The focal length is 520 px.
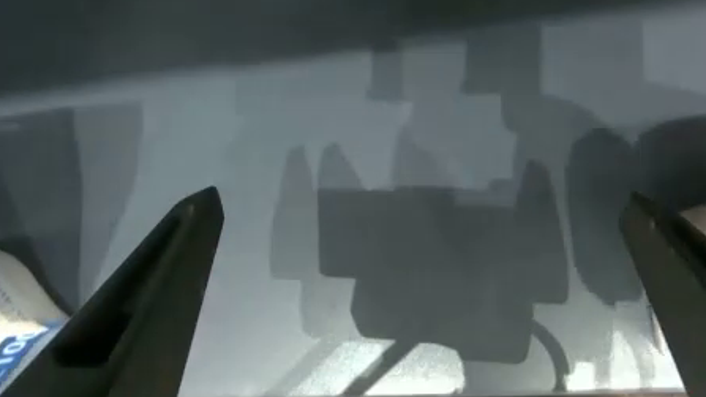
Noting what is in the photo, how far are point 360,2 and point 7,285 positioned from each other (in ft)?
0.579

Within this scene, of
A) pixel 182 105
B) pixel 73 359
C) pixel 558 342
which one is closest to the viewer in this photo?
pixel 73 359

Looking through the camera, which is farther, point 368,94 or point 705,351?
point 368,94

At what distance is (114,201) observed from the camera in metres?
0.218

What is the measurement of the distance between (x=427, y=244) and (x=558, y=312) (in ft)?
0.166

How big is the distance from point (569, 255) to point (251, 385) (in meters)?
0.124

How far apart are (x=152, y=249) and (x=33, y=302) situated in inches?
5.41

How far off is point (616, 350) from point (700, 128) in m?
0.081

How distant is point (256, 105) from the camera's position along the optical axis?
210 millimetres

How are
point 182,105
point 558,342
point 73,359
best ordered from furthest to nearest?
1. point 182,105
2. point 558,342
3. point 73,359

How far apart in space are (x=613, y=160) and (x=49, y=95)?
231 mm

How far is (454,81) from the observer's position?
19.3 cm

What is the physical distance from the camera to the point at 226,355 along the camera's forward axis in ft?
0.642

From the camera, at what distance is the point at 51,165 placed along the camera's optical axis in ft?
0.749

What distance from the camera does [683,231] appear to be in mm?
103

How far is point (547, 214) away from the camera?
178mm

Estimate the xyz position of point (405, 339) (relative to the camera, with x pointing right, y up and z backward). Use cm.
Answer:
(1.9, -5.0, -18.2)

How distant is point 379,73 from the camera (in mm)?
200

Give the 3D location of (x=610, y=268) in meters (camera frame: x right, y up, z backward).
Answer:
(0.088, -0.024, -0.170)

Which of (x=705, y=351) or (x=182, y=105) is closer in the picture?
(x=705, y=351)

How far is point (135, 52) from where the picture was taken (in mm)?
227

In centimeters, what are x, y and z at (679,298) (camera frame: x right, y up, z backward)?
(6.6, -2.0, -9.9)

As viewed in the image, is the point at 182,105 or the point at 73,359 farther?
the point at 182,105
